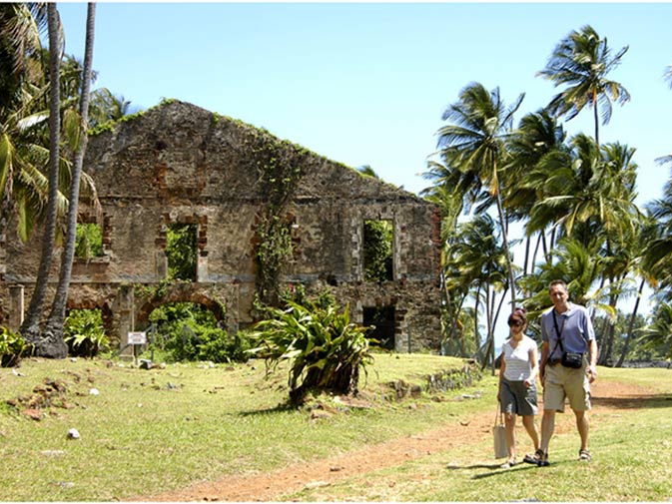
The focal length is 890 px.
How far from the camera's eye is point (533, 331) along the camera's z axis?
44.2m

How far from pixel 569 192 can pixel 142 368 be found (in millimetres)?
19838

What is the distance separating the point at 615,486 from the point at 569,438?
405cm

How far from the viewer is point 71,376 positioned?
51.2 ft

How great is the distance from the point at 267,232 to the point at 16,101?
9.98m

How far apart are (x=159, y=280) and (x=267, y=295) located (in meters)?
3.42

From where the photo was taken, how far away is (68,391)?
46.0ft

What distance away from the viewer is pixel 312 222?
94.6ft

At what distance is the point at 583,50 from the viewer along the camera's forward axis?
119ft

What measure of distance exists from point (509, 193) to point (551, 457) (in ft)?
102

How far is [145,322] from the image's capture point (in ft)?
91.6

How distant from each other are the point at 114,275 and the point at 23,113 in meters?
9.19

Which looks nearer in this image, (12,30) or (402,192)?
(12,30)

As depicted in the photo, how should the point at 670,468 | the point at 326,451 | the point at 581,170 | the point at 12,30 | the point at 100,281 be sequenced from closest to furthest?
the point at 670,468, the point at 326,451, the point at 12,30, the point at 100,281, the point at 581,170

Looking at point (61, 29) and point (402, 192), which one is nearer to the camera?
point (61, 29)

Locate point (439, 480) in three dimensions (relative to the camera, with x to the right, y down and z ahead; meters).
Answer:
(0.94, 2.07, 8.07)

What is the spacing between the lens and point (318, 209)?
2884cm

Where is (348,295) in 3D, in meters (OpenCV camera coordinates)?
(0.42, 1.41, 28.57)

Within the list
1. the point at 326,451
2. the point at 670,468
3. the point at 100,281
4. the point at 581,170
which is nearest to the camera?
the point at 670,468

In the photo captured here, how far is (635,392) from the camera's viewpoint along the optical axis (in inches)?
789

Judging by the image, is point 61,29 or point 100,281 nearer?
point 61,29

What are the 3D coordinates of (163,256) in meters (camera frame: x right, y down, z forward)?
(-5.47, 0.16, 28.17)

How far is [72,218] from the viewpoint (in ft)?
64.2
